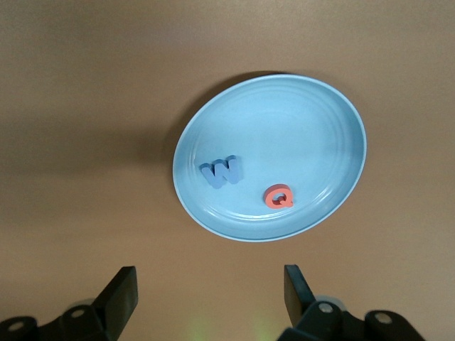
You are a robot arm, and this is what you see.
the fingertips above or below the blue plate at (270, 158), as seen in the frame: Below.
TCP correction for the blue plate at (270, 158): Right: 6 cm, up: 6 cm.
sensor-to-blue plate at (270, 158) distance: 30 cm.
